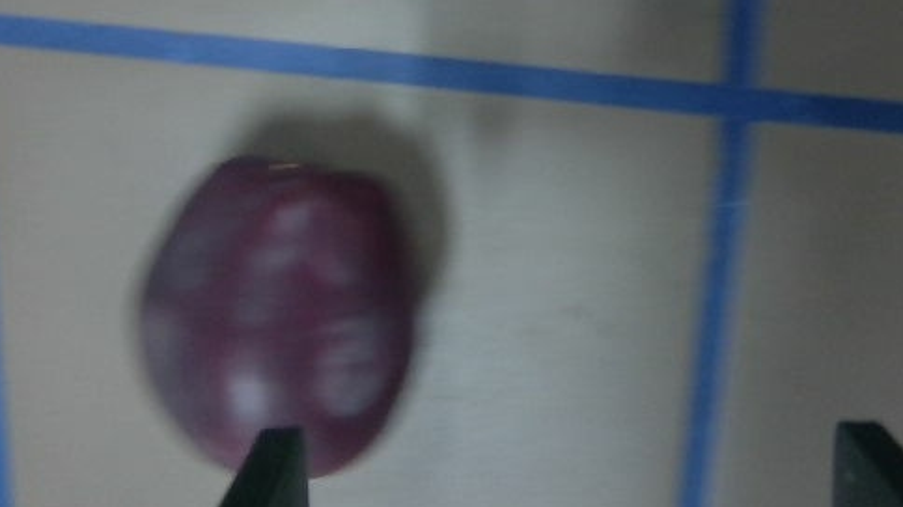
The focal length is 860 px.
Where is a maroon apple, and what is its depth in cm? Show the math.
Position in the image: (278, 289)
Edge pixels: (144, 296), (411, 340)
Size in pixels = sqrt((411 - 144)^2 + (340 - 296)^2) = 271 px
Real size: about 7.8 cm
Distance = focal length * real size / size in pixels = 860 * 7.8 / 271 = 24.8 cm
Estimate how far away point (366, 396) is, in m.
0.238
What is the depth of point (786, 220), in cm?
26.8
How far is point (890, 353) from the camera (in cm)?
27.5
